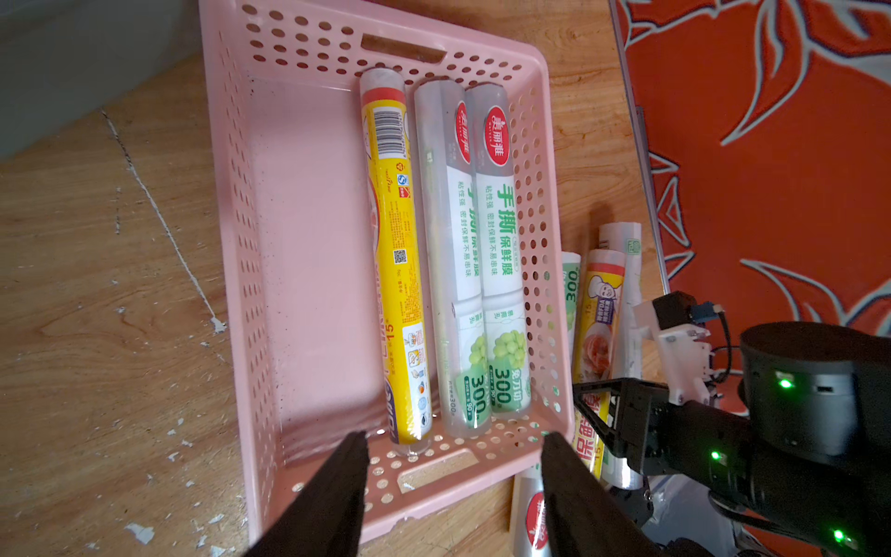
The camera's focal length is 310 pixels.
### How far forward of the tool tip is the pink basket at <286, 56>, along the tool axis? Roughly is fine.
I'd say 22 centimetres.

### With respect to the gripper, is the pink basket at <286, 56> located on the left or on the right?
I'd say left.

